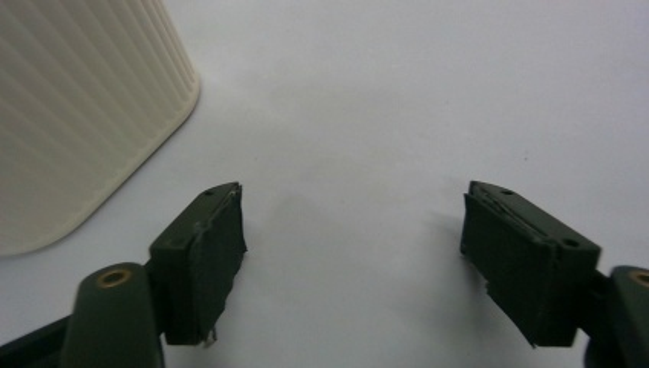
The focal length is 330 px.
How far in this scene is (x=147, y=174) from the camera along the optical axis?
0.123 metres

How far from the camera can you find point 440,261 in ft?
0.336

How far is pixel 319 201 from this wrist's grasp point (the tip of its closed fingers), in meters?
0.011

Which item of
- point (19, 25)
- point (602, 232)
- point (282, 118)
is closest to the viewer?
point (19, 25)

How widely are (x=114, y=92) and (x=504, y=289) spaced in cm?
12.6

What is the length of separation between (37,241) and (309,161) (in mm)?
96

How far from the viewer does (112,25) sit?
0.098 m

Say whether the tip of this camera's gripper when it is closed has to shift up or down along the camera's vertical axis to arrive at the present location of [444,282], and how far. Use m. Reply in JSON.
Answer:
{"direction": "down", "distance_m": 0.023}

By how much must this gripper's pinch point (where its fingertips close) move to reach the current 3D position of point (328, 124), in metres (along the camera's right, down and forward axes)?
(-0.007, -0.030, 0.019)

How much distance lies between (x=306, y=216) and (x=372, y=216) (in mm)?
22

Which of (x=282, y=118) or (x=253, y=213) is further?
(x=282, y=118)

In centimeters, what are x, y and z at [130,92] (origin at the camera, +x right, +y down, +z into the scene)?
(-6.6, -3.1, 11.2)

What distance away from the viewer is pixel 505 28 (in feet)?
0.503

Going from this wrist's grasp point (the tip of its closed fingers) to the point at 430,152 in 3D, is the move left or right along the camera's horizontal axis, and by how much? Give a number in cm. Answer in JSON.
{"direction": "right", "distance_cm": 3.1}

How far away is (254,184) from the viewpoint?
119 millimetres

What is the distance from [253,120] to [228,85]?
0.023 m

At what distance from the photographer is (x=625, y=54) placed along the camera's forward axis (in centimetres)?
14.6

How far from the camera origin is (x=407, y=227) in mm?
112

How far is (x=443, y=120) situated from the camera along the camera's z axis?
131mm

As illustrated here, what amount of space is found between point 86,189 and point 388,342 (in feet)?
0.367

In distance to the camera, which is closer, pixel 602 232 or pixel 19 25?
pixel 19 25

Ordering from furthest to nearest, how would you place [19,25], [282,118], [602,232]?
[282,118] → [602,232] → [19,25]

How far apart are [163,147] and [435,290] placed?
110 millimetres

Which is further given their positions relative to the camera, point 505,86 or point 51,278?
point 505,86

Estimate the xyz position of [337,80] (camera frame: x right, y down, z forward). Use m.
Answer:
(0.006, -0.044, 0.142)

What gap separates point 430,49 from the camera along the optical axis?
0.487ft

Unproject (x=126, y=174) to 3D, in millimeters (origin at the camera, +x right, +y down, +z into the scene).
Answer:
(-73, -4, 123)
